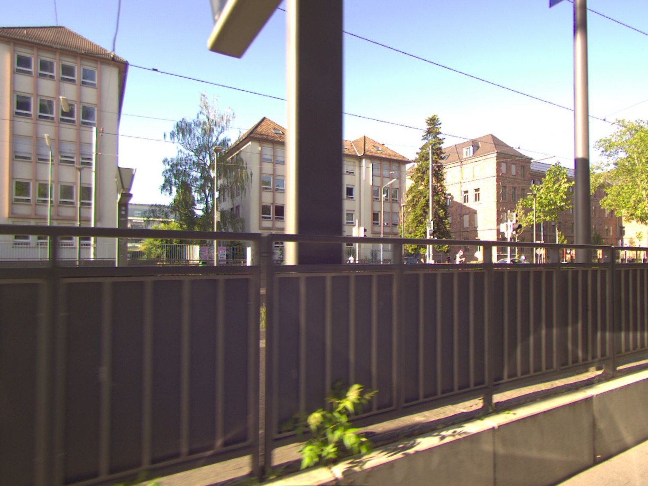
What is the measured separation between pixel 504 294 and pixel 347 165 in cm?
5217

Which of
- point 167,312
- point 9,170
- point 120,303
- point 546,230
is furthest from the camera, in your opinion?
point 546,230

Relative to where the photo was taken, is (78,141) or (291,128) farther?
(78,141)

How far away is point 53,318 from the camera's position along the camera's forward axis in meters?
8.06

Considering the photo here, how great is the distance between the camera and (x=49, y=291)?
14010 mm

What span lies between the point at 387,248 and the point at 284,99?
34.5 inches

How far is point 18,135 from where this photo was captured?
104 ft

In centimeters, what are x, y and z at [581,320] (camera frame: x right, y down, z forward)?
(186, 53, 284)

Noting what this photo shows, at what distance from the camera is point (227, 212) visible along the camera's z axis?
44.2 meters

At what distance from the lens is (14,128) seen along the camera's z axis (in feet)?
103

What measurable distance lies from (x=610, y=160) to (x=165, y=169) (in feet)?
179

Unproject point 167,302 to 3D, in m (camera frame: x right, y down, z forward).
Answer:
(-3.94, 1.45, 10.14)

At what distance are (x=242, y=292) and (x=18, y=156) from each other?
3069cm

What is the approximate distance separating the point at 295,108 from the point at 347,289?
34.3 inches

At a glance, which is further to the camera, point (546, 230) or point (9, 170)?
point (546, 230)

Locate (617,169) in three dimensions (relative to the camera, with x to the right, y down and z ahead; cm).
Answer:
(4025, -962, 5396)

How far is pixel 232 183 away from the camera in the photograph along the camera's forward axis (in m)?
41.6

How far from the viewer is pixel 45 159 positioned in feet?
106

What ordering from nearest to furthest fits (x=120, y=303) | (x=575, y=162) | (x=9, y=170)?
(x=575, y=162), (x=120, y=303), (x=9, y=170)

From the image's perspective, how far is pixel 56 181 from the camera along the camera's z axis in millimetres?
32723

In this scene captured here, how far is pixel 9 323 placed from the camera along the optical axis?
24.9ft

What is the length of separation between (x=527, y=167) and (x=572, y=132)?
68644mm

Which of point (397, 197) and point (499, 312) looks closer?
point (499, 312)
